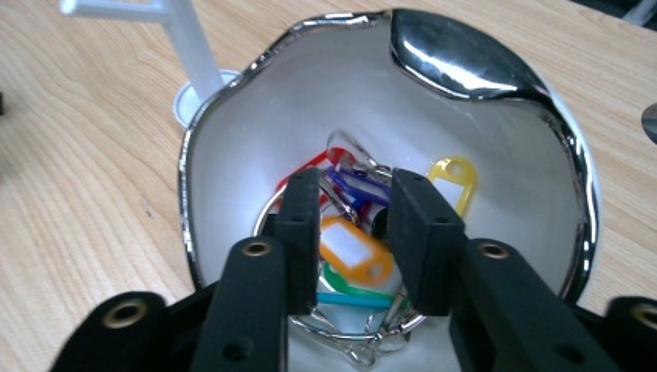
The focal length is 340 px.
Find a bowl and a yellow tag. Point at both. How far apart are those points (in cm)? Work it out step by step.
Bowl: pixel (234, 155), depth ~ 14.3 cm
Yellow tag: pixel (453, 182), depth ~ 15.1 cm
Gap across the image ~ 9.6 cm
Depth gap = 15.1 - 14.3 = 0.8 cm
Total distance = sqrt(gap across the image**2 + depth gap**2) = sqrt(9.6**2 + 0.8**2) = 9.6 cm
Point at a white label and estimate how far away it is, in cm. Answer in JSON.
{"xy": [352, 253], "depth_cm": 14.5}
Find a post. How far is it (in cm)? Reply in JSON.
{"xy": [191, 41], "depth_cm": 18.3}
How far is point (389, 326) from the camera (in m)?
0.14
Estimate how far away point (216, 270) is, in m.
0.12
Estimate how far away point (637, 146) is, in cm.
20.6
